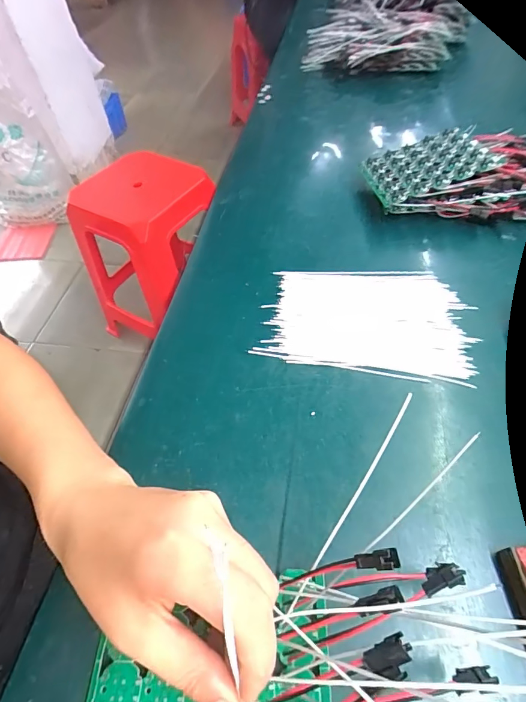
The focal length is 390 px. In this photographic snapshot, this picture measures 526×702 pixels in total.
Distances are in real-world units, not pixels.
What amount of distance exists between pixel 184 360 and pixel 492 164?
35.9cm

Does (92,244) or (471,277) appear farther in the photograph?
(92,244)

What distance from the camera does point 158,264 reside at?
3.084ft

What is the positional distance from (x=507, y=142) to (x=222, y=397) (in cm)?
40.1

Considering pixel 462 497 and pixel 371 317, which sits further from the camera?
pixel 371 317

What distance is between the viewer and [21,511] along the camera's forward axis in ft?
1.087

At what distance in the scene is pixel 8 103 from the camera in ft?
4.282

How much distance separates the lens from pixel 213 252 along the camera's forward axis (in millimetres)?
411

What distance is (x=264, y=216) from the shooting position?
0.434 m

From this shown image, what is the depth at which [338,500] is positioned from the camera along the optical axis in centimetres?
25.3

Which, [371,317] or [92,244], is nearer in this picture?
[371,317]

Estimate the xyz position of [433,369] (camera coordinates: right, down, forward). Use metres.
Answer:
(0.135, 0.014, 0.308)

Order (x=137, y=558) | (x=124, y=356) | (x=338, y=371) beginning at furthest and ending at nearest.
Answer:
(x=124, y=356)
(x=338, y=371)
(x=137, y=558)

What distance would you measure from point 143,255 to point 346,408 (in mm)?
757

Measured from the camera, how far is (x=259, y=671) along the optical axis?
0.494 ft

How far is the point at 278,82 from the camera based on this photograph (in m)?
0.705

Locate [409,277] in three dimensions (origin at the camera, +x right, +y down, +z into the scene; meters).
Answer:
(0.137, -0.068, 0.364)

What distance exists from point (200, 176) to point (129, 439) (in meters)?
0.799

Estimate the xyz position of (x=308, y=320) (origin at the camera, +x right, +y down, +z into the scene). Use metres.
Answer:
(0.040, -0.027, 0.344)

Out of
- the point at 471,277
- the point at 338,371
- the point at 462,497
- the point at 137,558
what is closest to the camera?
the point at 137,558

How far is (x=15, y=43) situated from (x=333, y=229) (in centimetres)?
153.8

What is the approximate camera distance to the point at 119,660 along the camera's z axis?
0.203 m

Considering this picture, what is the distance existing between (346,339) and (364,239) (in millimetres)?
140
